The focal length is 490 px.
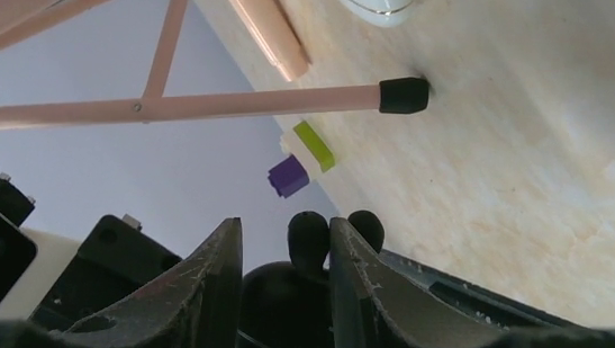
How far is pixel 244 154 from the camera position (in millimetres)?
920

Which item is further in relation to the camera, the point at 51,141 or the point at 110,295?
the point at 51,141

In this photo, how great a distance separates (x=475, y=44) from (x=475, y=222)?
0.155 metres

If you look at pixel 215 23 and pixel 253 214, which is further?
pixel 253 214

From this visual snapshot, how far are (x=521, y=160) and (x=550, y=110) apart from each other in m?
0.045

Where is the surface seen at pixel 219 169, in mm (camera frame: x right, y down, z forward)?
(-165, -9, 915)

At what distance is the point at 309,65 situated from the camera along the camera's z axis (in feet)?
1.466

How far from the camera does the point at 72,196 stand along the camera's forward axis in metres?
0.887

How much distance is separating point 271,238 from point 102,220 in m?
0.707

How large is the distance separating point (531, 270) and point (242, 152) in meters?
0.685

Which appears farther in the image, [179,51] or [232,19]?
[179,51]

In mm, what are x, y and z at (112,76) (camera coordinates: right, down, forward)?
(-368, -185, 903)

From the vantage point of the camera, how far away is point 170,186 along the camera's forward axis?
0.905 meters

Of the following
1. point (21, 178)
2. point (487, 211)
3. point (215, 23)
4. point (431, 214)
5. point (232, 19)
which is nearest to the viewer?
point (487, 211)

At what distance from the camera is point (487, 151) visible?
9.78 inches

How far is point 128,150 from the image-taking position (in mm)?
900

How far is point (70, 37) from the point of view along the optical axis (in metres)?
0.898

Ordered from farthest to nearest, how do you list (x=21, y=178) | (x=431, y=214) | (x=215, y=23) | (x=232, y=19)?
(x=21, y=178)
(x=215, y=23)
(x=232, y=19)
(x=431, y=214)

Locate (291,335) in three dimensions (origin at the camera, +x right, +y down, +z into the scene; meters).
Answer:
(-0.005, 0.047, 0.144)

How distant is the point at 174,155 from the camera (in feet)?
2.978

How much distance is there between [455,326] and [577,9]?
4.68 inches

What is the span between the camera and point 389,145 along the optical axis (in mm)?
385

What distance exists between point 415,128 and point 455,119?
0.057 metres
